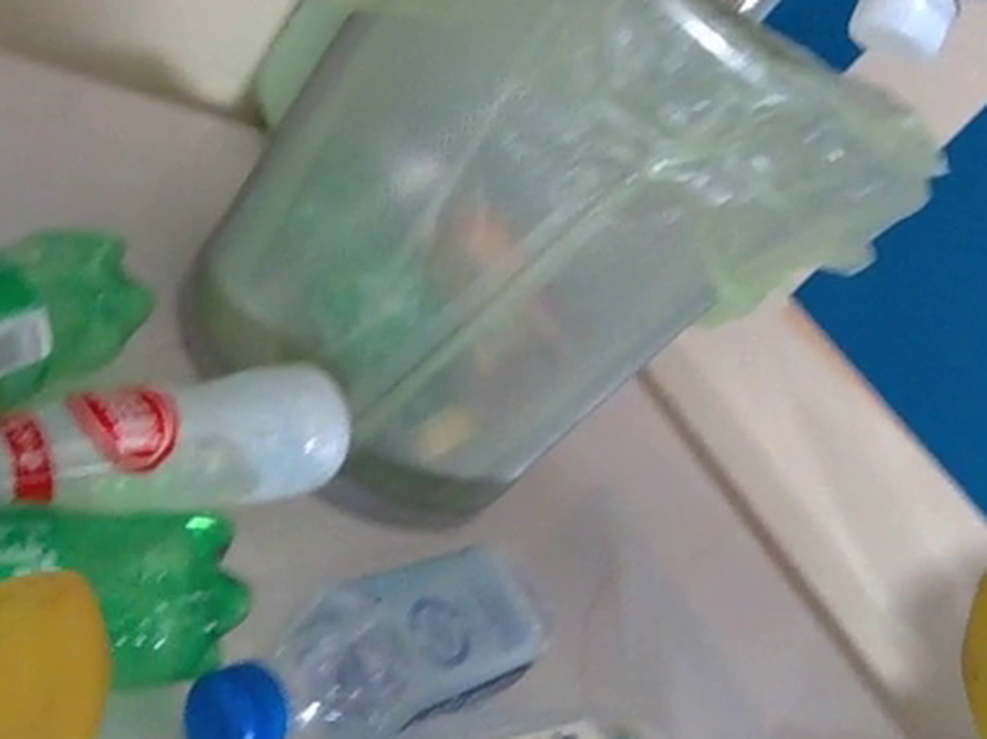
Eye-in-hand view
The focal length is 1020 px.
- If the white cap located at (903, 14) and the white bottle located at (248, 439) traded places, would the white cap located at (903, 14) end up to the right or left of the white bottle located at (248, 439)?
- Left
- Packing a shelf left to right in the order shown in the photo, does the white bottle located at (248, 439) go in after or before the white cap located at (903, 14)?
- Before
